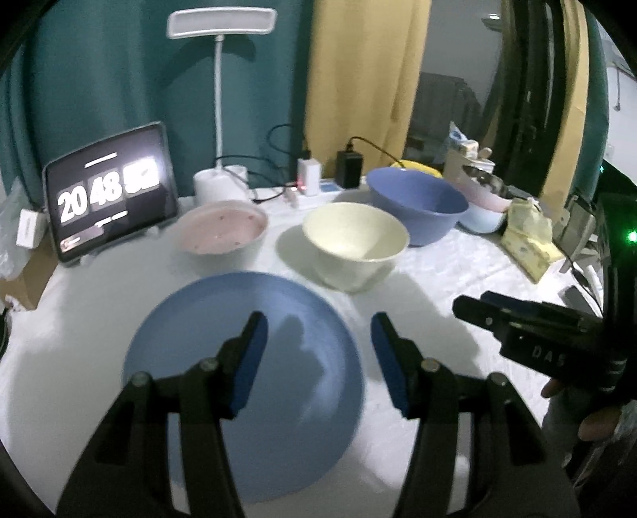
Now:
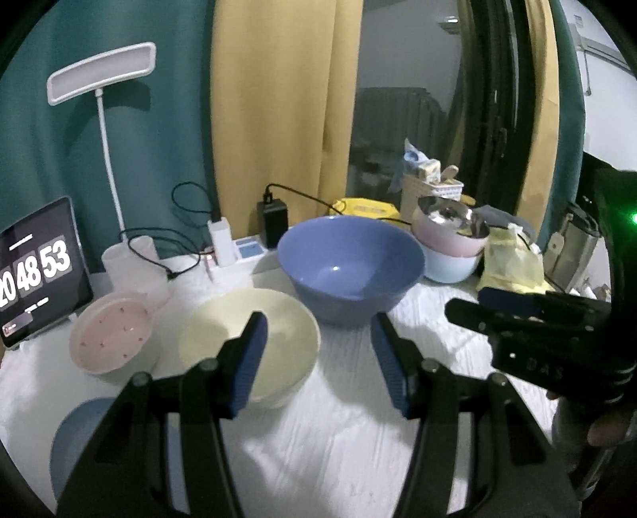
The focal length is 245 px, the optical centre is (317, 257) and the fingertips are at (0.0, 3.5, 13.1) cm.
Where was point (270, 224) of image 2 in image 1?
[348, 169]
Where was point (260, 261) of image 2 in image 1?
[337, 196]
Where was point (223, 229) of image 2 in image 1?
[314, 165]
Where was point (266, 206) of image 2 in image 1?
[347, 154]
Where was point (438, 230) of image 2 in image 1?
[477, 189]
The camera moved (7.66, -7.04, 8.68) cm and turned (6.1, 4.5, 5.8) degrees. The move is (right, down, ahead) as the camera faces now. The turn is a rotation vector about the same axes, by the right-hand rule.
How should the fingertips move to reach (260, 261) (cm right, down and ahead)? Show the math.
In image 1: (337, 196)
Lens distortion: small
Without the rotation = (337, 196) rotated by (-6.1, -4.5, -5.8) degrees = (313, 222)
Shift in x = 313 - 260 = 53 px
Pixels from centre = 313 - 317 = -4 px
Depth = (focal length × move right - pixels from centre × move ahead) / shift = (245 × 7.66 - (-4) × 8.68) / 53 = (1876.7 - (-34.72)) / 53 = 1911.42 / 53 = 36.1 cm
Right of the camera = (x - centre x) × depth / focal length = (260 - 317) × 36.1 / 245 = -8.4 cm
Down from the camera = (y - centre y) × depth / focal length = (261 - 257) × 36.1 / 245 = 0.6 cm
Offset = (right, down, depth) - fingertips = (-8.4, 0.6, 36.1) - (0.0, 3.5, 13.1) = (-8.4, -2.9, 23.0) cm
Between the fingers? no
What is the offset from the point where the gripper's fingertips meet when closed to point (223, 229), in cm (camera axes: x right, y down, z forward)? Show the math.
In image 1: (314, 165)
Lens distortion: too large to triangulate
Estimated depth ≈ 30.6 cm
Right of the camera ≈ -12.4 cm
Down from the camera ≈ -3.7 cm
Offset = (right, down, depth) - fingertips = (-12.4, -3.7, 30.6) - (0.0, 3.5, 13.1) = (-12.4, -7.2, 17.5) cm
Between the fingers? no
